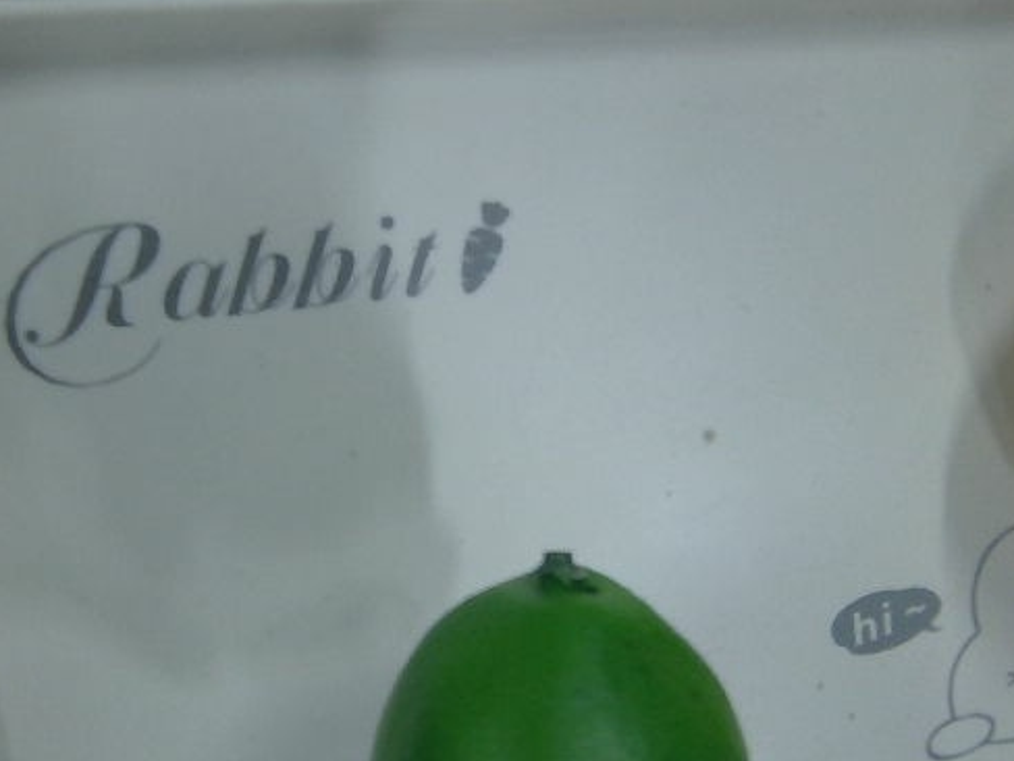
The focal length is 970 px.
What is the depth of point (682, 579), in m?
0.209
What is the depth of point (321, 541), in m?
0.187
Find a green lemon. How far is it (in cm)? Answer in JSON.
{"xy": [555, 728], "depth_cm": 11.3}
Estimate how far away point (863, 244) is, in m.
0.198
